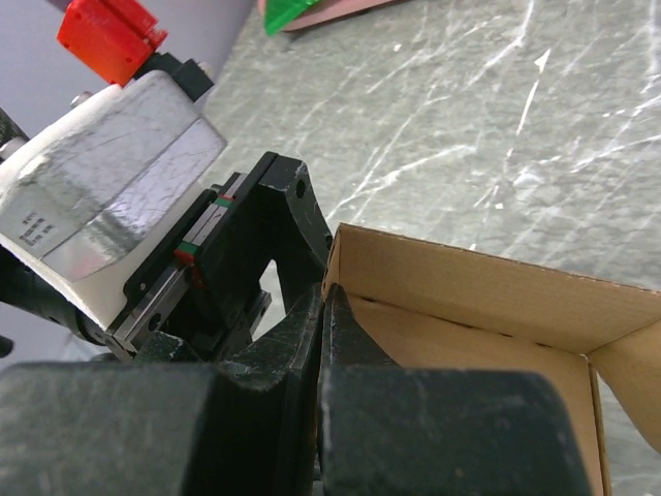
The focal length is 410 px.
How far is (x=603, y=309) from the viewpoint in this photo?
0.141m

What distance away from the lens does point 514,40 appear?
1.413 ft

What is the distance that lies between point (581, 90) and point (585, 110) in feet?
0.072

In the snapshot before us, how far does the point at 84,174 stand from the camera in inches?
3.05

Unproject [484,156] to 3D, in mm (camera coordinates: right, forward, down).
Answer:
(147, 405, -89)

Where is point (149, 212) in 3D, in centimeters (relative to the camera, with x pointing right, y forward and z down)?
(-4.0, 8.5, -0.7)

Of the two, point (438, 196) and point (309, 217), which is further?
point (438, 196)

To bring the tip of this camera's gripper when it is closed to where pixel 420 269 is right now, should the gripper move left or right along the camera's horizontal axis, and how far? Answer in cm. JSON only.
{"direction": "right", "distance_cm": 3.5}

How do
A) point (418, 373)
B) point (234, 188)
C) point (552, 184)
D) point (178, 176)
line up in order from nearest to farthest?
point (418, 373)
point (178, 176)
point (234, 188)
point (552, 184)

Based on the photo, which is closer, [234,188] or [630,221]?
[234,188]

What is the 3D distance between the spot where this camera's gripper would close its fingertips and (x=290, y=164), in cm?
5.5

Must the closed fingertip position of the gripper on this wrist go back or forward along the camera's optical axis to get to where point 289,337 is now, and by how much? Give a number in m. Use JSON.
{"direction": "back", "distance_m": 0.055}

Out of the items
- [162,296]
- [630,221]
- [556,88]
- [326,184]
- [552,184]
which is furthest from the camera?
[326,184]

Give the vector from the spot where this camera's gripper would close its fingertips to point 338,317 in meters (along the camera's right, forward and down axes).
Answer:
(0.005, -0.040, 0.001)

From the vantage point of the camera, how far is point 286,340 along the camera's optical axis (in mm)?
92

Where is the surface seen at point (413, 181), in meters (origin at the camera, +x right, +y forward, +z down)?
(0.081, 0.436, -0.069)

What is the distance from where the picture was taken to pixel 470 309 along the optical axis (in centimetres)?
16.3

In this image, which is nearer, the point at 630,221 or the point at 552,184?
the point at 630,221

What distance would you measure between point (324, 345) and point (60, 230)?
59 millimetres

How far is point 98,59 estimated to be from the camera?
0.101 meters

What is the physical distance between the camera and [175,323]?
14.9cm

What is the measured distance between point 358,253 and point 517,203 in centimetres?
28.2

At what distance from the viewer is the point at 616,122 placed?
1.167 feet

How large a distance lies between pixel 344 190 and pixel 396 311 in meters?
0.316

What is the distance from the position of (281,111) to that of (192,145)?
51.4 cm

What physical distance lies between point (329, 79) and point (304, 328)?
51.2 centimetres

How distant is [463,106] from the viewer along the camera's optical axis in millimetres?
436
